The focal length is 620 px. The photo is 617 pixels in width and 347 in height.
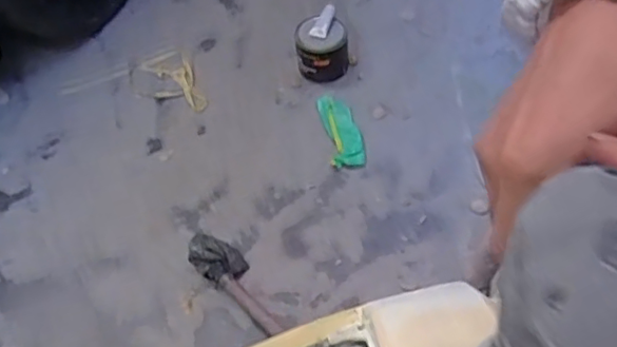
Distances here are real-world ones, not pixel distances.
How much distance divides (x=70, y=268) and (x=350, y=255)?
2.298 ft

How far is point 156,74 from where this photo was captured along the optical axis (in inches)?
78.33

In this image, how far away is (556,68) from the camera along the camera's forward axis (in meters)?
0.27

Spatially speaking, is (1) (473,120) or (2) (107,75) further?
(2) (107,75)

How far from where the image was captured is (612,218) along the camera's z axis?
7.86 inches

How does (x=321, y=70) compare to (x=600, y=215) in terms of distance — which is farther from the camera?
(x=321, y=70)

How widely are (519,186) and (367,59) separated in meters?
1.68

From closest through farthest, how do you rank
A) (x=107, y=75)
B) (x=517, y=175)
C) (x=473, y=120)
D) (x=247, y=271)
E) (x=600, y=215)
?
(x=600, y=215)
(x=517, y=175)
(x=247, y=271)
(x=473, y=120)
(x=107, y=75)

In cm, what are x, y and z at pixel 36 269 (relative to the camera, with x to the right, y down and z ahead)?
(-67.2, 23.8, 156.2)

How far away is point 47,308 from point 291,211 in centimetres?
62.9

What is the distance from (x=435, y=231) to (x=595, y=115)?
1.32 m

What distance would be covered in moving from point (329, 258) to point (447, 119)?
1.803ft

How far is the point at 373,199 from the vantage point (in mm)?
1608

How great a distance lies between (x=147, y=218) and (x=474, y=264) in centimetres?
85.5

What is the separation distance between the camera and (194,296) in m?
1.47

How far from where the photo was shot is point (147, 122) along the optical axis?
1.82 meters

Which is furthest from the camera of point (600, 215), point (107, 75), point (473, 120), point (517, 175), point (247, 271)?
point (107, 75)

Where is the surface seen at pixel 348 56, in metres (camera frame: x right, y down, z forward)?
(0.122, -0.353, 1.872)

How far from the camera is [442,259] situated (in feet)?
5.04

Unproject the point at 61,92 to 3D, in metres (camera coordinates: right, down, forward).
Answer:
(-0.760, -0.250, 1.958)

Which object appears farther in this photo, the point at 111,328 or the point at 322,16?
the point at 322,16

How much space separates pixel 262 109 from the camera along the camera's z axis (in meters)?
1.84

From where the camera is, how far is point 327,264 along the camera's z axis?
152.2cm
